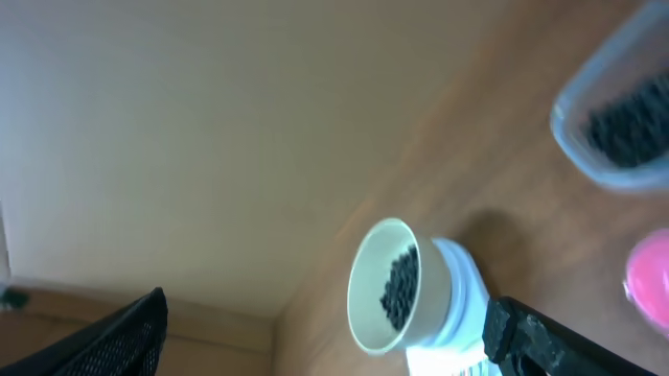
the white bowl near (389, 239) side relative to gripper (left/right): Right.
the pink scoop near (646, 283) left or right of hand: Right.
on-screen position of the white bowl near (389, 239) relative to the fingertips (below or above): Above.
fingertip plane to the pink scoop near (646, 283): 11.6 cm.
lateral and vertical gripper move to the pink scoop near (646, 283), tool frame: Right by 22.1 cm, down by 8.8 cm.
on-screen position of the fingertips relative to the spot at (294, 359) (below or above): Above.
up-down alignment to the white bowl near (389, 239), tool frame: Down by 20.1 cm.
